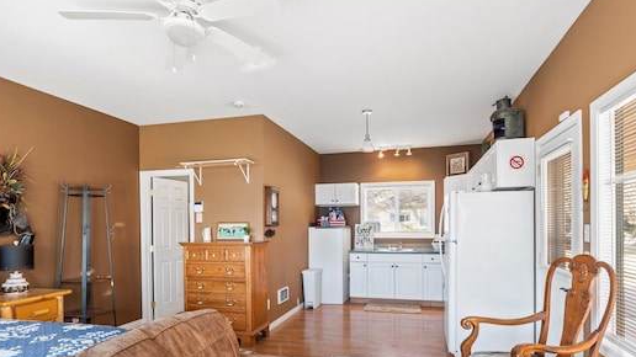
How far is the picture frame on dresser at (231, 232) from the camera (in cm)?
427.0
